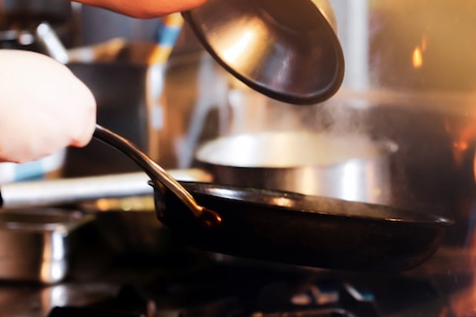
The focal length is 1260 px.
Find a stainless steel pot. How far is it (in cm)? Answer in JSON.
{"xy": [303, 164], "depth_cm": 142.5}
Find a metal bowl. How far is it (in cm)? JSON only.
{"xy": [270, 26], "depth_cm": 121.3}
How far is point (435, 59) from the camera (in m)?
1.489
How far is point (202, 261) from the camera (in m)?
1.486
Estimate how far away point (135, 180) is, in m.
1.367
